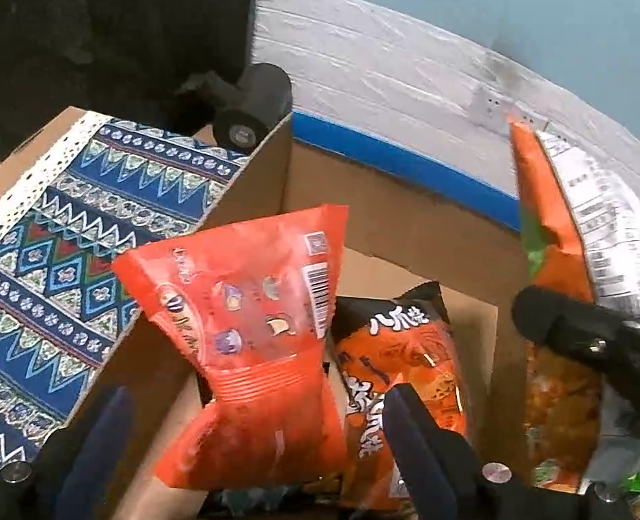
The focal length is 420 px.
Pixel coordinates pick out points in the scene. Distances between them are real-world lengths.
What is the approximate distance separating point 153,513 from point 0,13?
61.0 centimetres

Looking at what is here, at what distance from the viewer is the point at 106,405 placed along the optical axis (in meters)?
0.09

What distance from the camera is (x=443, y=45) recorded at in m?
0.74

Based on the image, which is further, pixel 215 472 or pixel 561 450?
pixel 215 472

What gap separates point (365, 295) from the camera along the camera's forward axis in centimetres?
34.1

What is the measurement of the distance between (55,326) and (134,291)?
0.16 m

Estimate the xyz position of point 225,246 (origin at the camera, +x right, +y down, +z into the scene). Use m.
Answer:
(-0.040, -0.006, 0.174)

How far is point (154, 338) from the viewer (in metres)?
0.19

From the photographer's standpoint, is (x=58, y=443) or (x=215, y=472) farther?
(x=215, y=472)

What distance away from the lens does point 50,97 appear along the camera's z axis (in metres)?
0.49

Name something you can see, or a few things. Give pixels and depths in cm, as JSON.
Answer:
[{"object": "cardboard box", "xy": [395, 226], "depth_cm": 33.4}, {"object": "blue patterned cloth", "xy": [39, 288], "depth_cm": 28.0}]

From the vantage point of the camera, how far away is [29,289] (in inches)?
10.88

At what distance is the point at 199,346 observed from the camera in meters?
0.16

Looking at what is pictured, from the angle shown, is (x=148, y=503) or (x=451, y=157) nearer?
(x=148, y=503)

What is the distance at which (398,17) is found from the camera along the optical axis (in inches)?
28.81

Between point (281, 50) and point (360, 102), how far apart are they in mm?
212

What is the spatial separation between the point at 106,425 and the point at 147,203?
305mm

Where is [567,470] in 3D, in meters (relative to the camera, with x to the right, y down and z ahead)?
(0.085, 0.067, 0.109)
